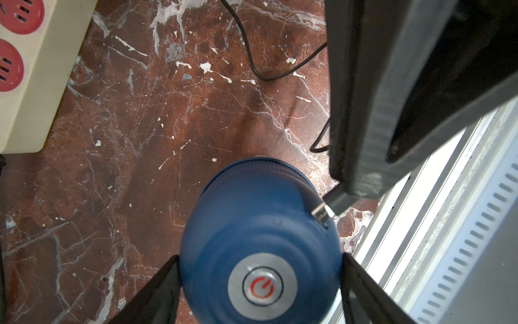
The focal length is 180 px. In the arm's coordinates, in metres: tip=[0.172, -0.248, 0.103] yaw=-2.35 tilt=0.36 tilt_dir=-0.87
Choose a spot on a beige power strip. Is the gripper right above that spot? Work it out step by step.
Beige power strip: pixel (49, 47)
Where the gripper would land: (257, 264)
Offset right in the image: about -0.167 m
Offset up in the image: about 0.130 m
Image right, in the arm's axes = (cos(yaw), sin(yaw)) = (cos(-2.35), sin(-2.35)) = (-0.703, -0.711)
Image up, in the arm's axes = (-sin(yaw), cos(yaw)) = (0.711, -0.703)
Move = offset right * image right + offset up * image up = -0.167 * (-0.703, -0.711) + 0.130 * (0.711, -0.703) = (0.210, 0.027) m
Target = tip + move = (0.172, -0.248) + (0.210, 0.027) = (0.382, -0.221) m
Distance to move = sqrt(0.210^2 + 0.027^2) = 0.212 m
Lined up (within 0.02 m)? 0.212 >= 0.02, so no
